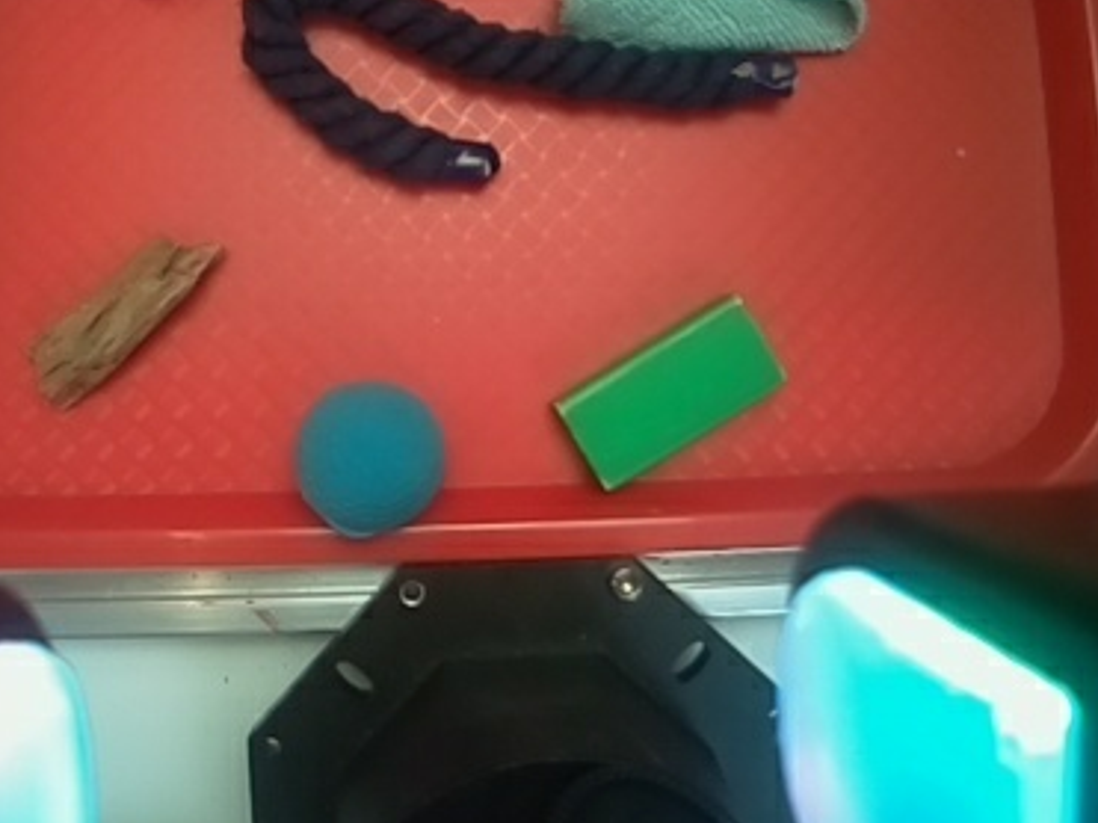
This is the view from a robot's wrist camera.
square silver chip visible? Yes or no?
no

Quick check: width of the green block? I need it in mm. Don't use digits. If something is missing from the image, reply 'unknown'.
thirty-one millimetres

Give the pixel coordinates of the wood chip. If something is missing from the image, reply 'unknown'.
(128,321)

